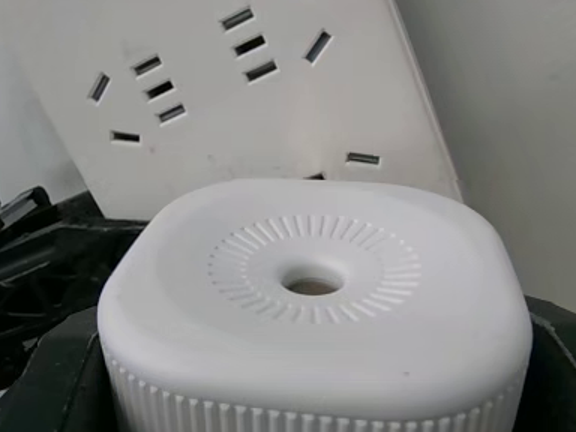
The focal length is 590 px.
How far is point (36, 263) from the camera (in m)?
0.150
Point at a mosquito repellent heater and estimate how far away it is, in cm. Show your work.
Position in the image: (318, 341)
Edges: (116, 396), (518, 396)
Apparent size = 518 - 116 = 402 px
Physical size ≈ 4.7 cm
Depth = focal length × physical size / apparent size = 590 × 4.7 / 402 = 6.9 cm
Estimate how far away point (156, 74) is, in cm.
13.6
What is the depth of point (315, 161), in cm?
13.7
